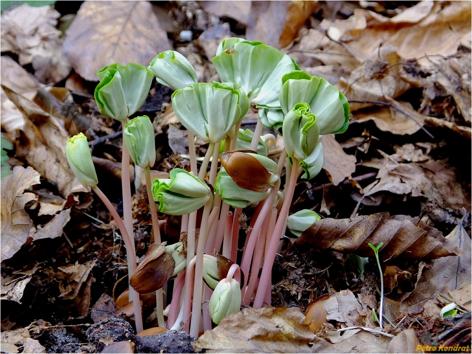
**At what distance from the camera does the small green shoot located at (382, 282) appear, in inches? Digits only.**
7.2

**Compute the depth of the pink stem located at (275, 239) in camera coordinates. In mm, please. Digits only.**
172

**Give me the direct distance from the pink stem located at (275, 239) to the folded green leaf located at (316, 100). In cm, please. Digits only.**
3.9

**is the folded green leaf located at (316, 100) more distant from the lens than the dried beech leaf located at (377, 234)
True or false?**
false

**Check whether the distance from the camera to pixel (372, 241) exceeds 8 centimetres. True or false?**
true

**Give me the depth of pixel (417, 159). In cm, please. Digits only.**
25.2

